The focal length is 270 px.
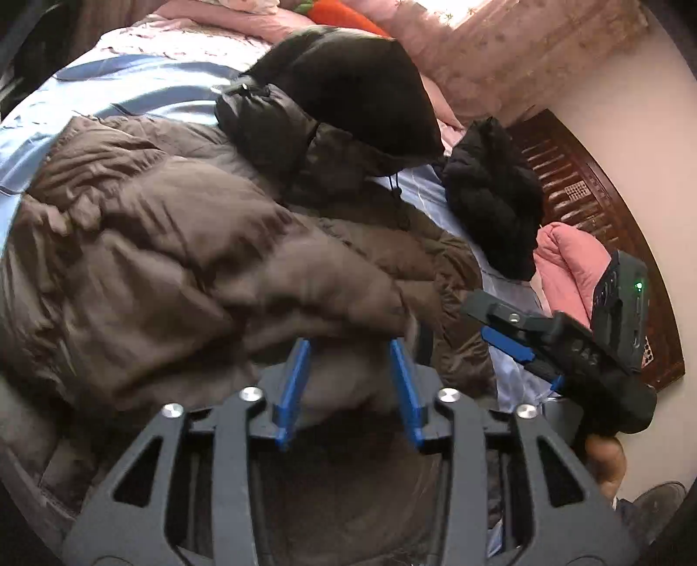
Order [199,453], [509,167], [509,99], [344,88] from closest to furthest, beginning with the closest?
1. [199,453]
2. [344,88]
3. [509,167]
4. [509,99]

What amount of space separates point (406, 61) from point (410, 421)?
0.335 m

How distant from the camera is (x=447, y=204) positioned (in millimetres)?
560

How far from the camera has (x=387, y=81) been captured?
24.7 centimetres

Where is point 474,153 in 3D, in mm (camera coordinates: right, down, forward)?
(285, -290, 518)

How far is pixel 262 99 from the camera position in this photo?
9.74 inches

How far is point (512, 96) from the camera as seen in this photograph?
3.554 feet

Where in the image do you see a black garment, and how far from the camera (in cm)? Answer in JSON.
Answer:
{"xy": [496, 205], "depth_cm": 51.8}

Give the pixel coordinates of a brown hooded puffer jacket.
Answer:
(183, 243)

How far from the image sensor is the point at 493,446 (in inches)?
2.54

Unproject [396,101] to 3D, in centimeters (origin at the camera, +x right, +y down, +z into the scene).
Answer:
(5.6, -21.3, 26.7)

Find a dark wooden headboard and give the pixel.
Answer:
(583, 196)

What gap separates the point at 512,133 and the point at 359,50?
1773mm

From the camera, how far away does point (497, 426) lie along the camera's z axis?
65 millimetres

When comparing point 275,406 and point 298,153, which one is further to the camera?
point 298,153

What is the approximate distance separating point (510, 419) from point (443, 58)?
1.522 metres

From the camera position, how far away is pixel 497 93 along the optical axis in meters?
1.091

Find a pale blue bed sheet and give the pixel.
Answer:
(108, 91)

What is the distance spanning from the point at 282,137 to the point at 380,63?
0.141 meters

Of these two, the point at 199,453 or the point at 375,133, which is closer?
the point at 199,453

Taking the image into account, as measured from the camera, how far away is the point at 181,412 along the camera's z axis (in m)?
0.062
